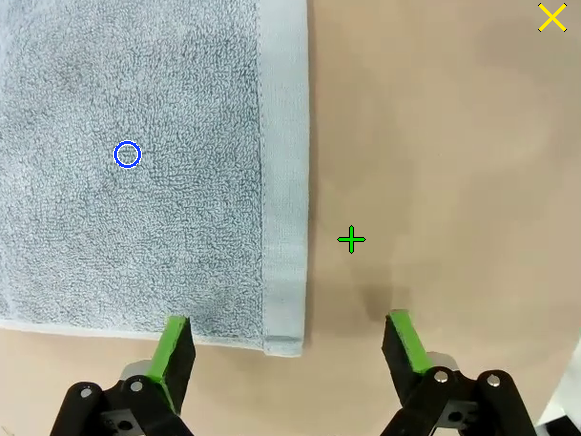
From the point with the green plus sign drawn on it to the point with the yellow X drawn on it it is 0.139 m.
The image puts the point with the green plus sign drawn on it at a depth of 0.138 m.
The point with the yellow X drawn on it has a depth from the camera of 0.101 m.
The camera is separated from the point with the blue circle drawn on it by 0.128 m.
